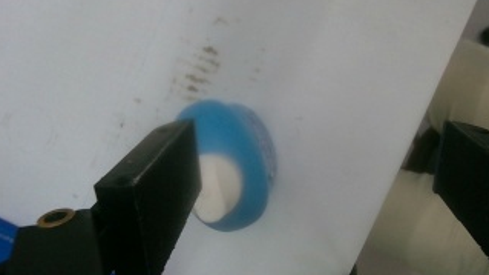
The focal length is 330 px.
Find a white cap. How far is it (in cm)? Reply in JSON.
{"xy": [218, 198], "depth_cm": 16.3}
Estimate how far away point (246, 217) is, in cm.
19.3
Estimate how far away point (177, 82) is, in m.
0.36
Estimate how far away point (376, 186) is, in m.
0.36
